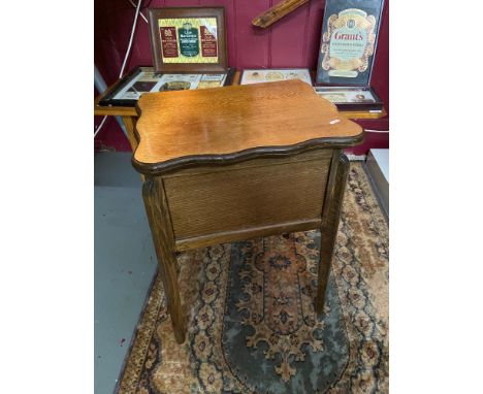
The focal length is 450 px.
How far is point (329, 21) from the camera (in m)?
1.441
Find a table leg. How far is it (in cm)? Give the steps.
Pixel: (165, 251)
Endpoints: (149, 178), (182, 341)
Size in the image = √((182 - 149)² + (341 - 178)²) = 166 px
Physical size ≈ 35.7 cm
Distance = focal length · physical size / size in the image = 450 · 35.7 / 166 = 96.8 cm
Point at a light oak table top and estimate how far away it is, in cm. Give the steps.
Pixel: (236, 124)
Endpoints: (137, 132), (356, 124)
Size in the image = √((356 - 137)² + (132 - 124)²) = 219 px
Physical size ≈ 47.0 cm
Distance = focal length · physical size / size in the image = 450 · 47.0 / 219 = 96.6 cm
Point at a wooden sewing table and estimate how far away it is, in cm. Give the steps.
Pixel: (239, 171)
Endpoints: (145, 198), (361, 136)
Size in the image = √((361 - 145)² + (198 - 136)²) = 225 px
Physical size ≈ 48.5 cm
Distance = focal length · physical size / size in the image = 450 · 48.5 / 225 = 97.0 cm
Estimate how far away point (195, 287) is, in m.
1.376
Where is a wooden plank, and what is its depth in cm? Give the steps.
Pixel: (247, 197)
Endpoints: (170, 209), (325, 183)
Size in the image = √((325 - 170)² + (209 - 183)²) = 157 px
Physical size ≈ 34.1 cm
Distance = focal length · physical size / size in the image = 450 · 34.1 / 157 = 97.7 cm
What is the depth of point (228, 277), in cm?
140.3
